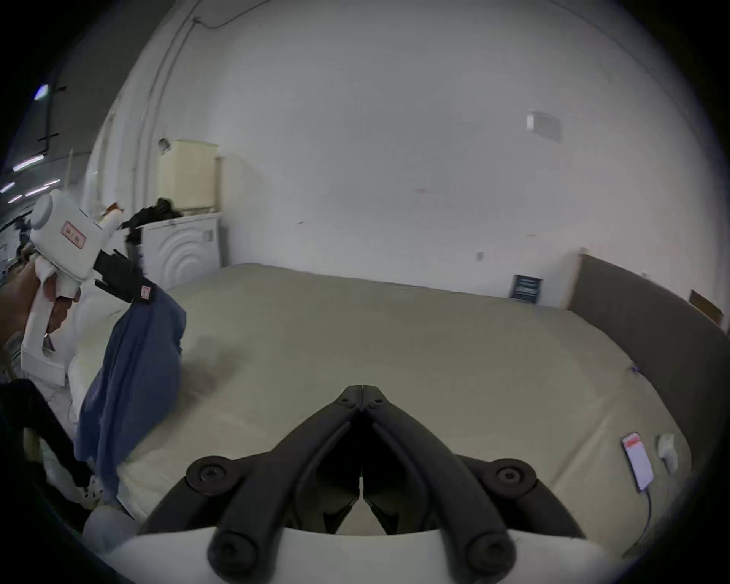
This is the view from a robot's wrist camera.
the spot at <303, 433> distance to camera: 7 centimeters.
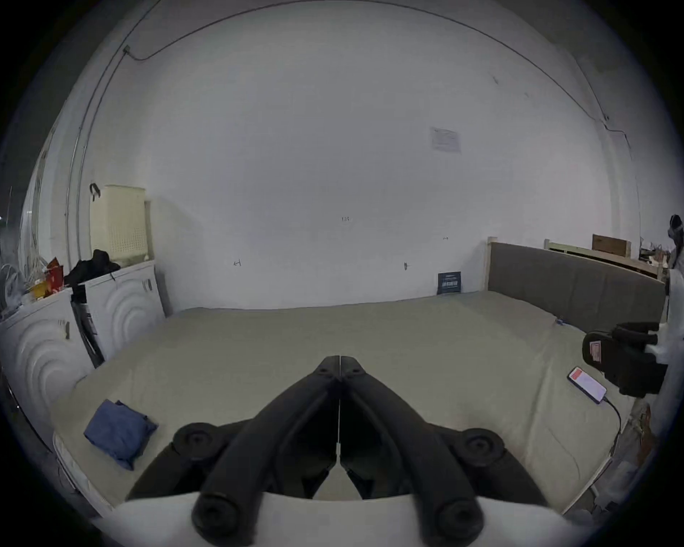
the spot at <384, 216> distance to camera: 108 centimeters.
